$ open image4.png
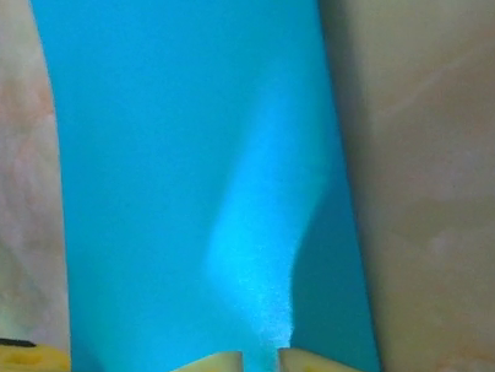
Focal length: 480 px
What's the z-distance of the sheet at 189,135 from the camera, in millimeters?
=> ~99 mm
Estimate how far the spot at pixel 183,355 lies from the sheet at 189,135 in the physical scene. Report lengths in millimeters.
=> ~56 mm
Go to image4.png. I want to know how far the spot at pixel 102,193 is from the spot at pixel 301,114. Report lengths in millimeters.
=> ~71 mm
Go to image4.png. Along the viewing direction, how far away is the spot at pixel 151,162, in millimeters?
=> ~110 mm
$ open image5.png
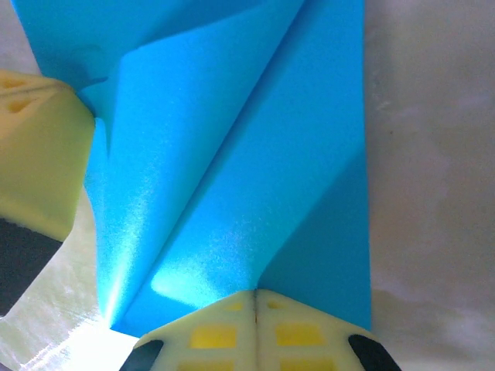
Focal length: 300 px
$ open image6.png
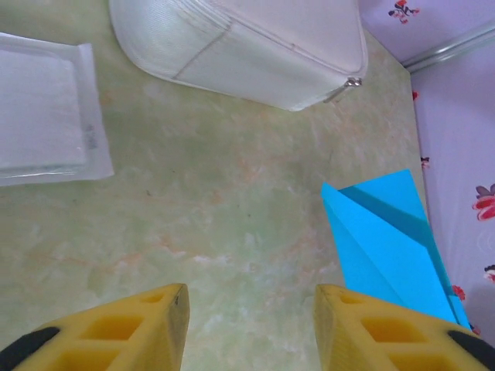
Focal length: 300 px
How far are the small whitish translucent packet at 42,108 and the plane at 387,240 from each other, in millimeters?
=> ~270 mm
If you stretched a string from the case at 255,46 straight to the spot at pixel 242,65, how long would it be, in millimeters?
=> ~27 mm
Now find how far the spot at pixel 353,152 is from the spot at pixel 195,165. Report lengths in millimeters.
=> ~295 mm
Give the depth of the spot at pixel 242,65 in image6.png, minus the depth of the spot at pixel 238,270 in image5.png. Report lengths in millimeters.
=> 170 mm
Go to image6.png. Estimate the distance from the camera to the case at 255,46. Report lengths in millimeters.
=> ~236 mm
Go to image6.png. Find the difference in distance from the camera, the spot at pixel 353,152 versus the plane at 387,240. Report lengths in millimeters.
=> ~229 mm
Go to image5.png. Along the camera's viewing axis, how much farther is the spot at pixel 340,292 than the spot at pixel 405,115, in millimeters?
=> ~22 mm
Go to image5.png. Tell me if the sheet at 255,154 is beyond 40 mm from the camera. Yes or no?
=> Yes
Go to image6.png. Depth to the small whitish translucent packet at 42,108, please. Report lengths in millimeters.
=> ~195 mm
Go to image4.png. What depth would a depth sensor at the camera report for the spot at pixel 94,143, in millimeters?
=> ~125 mm
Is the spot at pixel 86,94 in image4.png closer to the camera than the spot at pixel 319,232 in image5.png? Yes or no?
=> No
